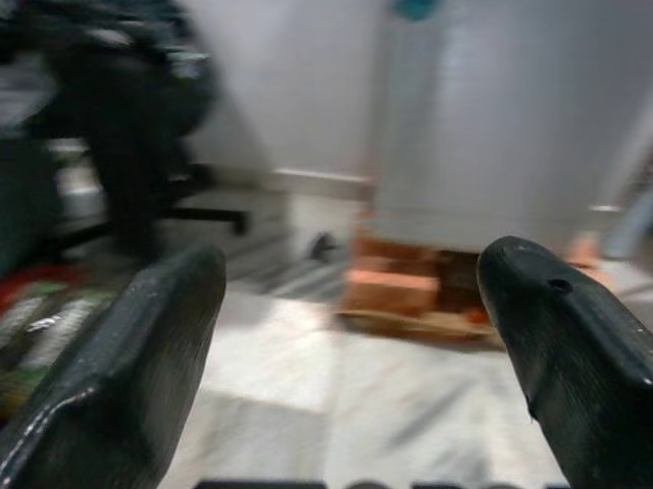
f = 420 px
1. What's the depth to pixel 243,391?
86.6 centimeters.
2. Pixel 389,212 — depth?
85.6 centimeters.
3. Find the distance between pixel 157,152 and the camera.
83.9 centimeters.
4. Which sits in front relative to the camera, pixel 159,355 or pixel 462,352?
Pixel 159,355.
5. Give me the direct distance from pixel 53,330 to pixel 159,355.
100.7 centimeters.
6. What depth would a depth sensor at the camera report for pixel 344,355?
92.8 centimeters.
7. Estimate depth: pixel 53,330.
87.8 centimeters.
